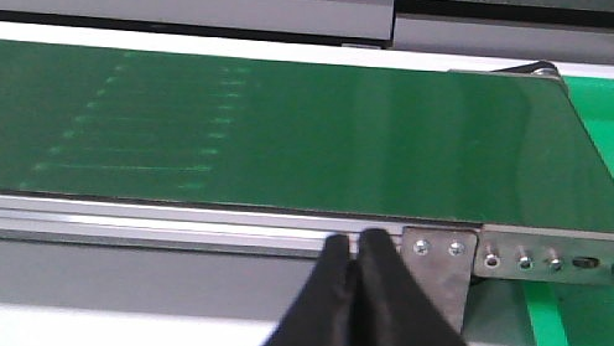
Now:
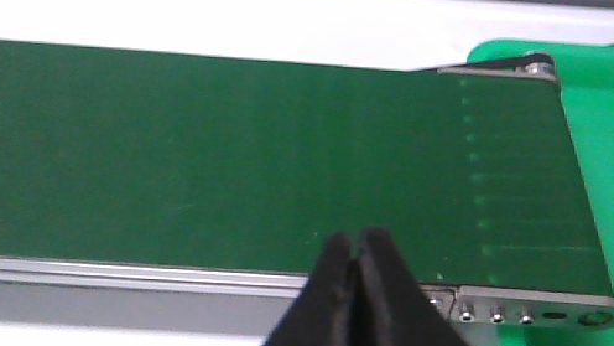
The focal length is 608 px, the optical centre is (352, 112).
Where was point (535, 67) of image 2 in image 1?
[541, 71]
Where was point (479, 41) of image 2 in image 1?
hidden
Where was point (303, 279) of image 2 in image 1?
[317, 218]
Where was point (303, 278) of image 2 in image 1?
[317, 217]
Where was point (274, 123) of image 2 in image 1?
[287, 102]
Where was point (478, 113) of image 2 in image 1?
[489, 100]
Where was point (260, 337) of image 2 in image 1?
[267, 319]
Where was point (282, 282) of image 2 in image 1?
[295, 221]
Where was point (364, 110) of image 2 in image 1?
[376, 95]
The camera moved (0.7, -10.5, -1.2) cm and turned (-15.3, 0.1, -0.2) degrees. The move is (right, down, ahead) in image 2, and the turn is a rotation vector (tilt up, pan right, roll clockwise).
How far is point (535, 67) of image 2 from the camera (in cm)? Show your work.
Same point in image 1: (541, 71)
Lens distortion: small
Without the rotation = (541, 71) rotated by (15.3, -0.1, 0.2) degrees = (551, -98)
Disparity in y = -98 − 67 = -165 px
Pixels from centre = -98 − 112 = -210 px
Depth = (focal length × move down − pixels from centre × move ahead) ÷ disparity = (608 × (-10.5) − (-210) × (-1.2)) ÷ (-165) = (-6384 − 252) ÷ (-165) = -6636 ÷ (-165) = 40.2 cm
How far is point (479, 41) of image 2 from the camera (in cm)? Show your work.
Same point in image 1: hidden, so can't triangulate
Depth by eye ≈ 52.2 cm
